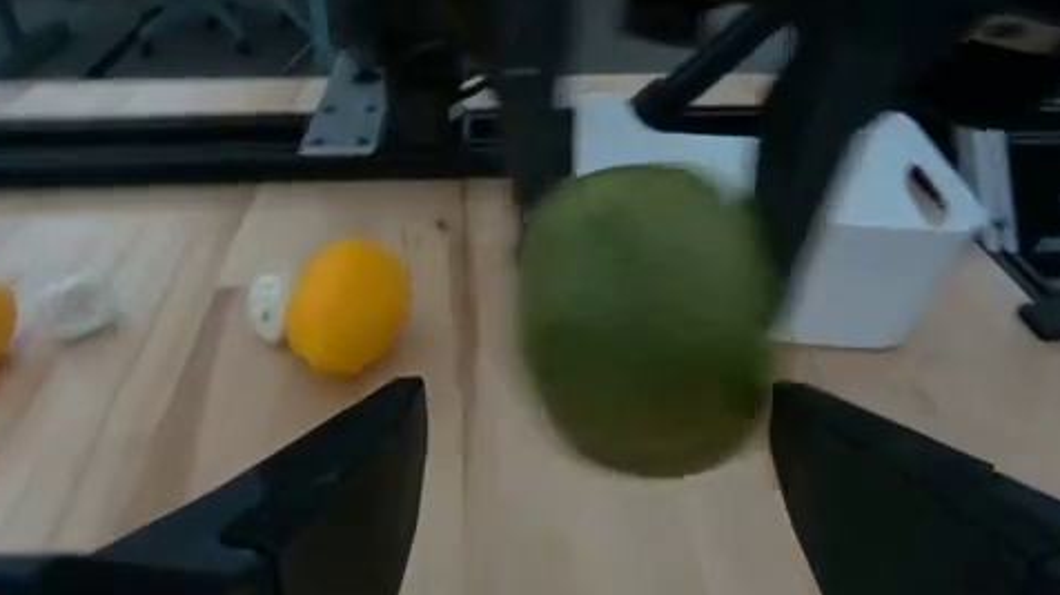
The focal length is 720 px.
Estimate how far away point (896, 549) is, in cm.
7.5
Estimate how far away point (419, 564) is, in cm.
27.7
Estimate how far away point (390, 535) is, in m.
0.09
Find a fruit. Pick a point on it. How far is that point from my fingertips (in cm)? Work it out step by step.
Where the fingertips would meet: at (613, 418), depth ~ 11.0 cm
Fruit: at (651, 319), depth ~ 9.7 cm
Ahead = object depth - fingertip depth = 9.7 - 11.0 = -1.3 cm
Right of the fingertips ~ 0.4 cm
Down from the fingertips ~ -1.5 cm
Total distance = sqrt(ahead**2 + right**2 + down**2) = sqrt((-1.3)**2 + 0.4**2 + (-1.5)**2) = 2.0 cm
